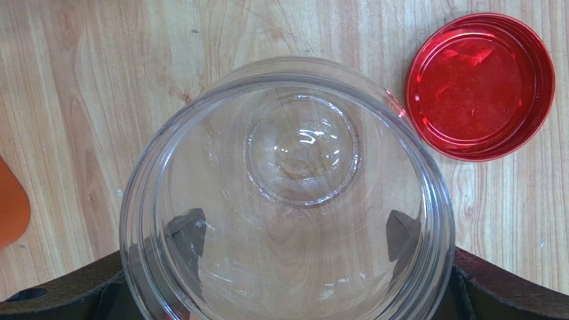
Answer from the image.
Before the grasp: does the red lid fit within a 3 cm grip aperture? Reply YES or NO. NO
